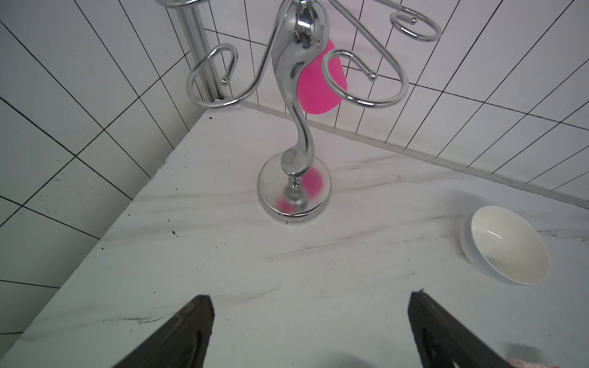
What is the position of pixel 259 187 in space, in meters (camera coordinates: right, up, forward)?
(-0.082, -0.004, 0.393)

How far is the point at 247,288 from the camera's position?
320mm

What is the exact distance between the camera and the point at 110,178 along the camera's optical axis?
363mm

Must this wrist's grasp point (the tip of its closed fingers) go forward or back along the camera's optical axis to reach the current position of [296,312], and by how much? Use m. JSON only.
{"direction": "forward", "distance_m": 0.215}

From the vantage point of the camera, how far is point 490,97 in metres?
0.377

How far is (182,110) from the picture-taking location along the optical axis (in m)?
0.474

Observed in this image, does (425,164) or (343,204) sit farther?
(425,164)

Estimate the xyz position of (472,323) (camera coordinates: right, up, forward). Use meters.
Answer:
(0.264, -0.203, 0.321)

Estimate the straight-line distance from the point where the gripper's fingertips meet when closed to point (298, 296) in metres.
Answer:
0.252

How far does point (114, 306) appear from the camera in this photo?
29.6 centimetres

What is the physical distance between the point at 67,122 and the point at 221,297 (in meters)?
0.318

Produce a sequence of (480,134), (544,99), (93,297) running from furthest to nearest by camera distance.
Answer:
(480,134), (544,99), (93,297)

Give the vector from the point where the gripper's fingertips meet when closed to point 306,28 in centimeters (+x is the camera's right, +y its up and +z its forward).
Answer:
(0.2, 17.6, 8.2)

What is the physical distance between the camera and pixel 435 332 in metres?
0.072

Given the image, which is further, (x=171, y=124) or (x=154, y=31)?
(x=171, y=124)

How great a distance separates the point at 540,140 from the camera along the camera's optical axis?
407 millimetres

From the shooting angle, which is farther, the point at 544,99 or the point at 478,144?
the point at 478,144

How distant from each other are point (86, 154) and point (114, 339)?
25.6 centimetres

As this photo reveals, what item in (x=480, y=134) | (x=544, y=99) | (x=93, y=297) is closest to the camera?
(x=93, y=297)

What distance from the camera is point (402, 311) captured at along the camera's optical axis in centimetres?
32.2

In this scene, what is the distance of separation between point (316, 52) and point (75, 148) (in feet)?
1.226

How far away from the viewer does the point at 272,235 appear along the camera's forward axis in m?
0.364

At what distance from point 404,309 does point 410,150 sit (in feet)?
1.105

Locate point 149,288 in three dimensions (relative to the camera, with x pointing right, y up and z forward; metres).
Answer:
(-0.232, -0.146, 0.310)

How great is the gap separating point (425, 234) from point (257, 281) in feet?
1.022

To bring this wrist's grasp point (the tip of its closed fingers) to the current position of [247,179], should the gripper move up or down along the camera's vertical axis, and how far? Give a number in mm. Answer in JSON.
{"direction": "up", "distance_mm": 60}

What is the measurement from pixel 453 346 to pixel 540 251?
0.429m
